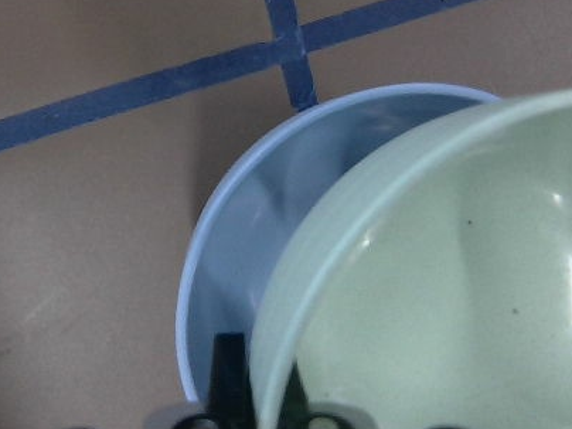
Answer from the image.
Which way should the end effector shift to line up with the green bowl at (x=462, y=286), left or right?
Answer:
Right
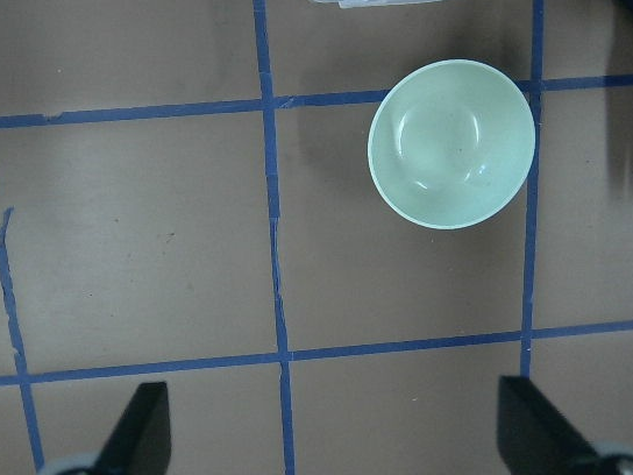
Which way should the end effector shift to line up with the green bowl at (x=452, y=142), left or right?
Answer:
Right
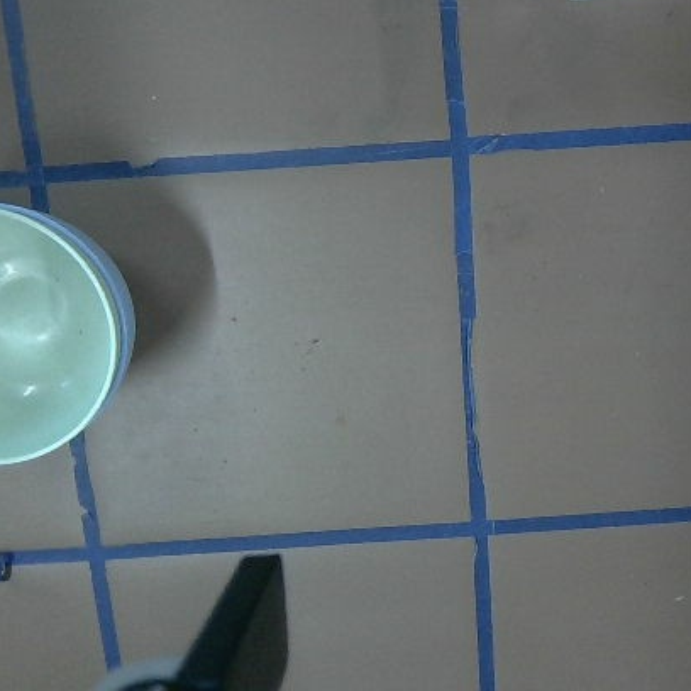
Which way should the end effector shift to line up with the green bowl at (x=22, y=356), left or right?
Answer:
Left
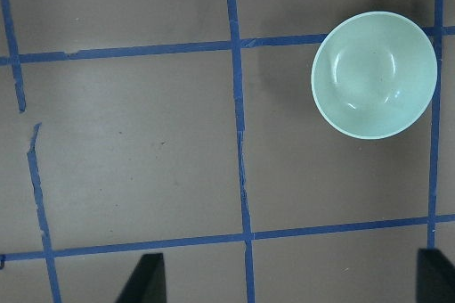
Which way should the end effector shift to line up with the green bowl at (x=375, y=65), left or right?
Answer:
Right
